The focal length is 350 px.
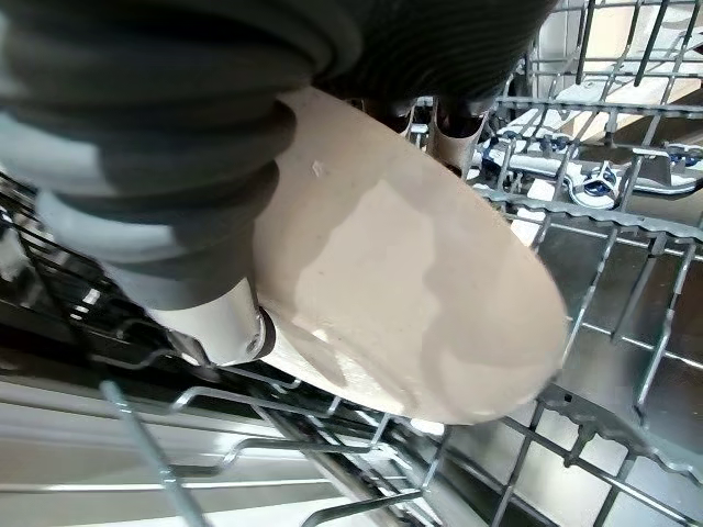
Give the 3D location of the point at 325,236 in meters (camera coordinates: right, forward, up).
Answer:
(-0.002, 0.084, 0.011)

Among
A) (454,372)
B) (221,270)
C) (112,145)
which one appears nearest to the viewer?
(112,145)

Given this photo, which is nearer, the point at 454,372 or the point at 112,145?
the point at 112,145

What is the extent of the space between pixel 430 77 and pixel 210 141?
0.176 feet

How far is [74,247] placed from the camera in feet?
0.193

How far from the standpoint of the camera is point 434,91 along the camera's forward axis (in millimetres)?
85

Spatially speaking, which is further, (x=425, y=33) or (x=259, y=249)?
(x=259, y=249)

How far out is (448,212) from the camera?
8.2 centimetres

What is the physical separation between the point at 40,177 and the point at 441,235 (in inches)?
2.95

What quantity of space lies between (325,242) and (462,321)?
0.045 meters

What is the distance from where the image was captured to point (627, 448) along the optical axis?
15.7 cm

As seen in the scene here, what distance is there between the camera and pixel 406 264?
0.085 metres

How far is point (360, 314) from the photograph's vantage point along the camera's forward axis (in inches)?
3.78

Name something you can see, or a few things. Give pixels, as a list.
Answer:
- pale plate (441, 320)

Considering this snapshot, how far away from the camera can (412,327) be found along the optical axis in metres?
0.099

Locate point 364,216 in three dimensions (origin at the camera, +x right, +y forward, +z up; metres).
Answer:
(0.007, 0.081, 0.015)

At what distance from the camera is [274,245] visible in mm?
85

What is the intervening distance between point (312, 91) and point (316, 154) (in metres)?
0.012
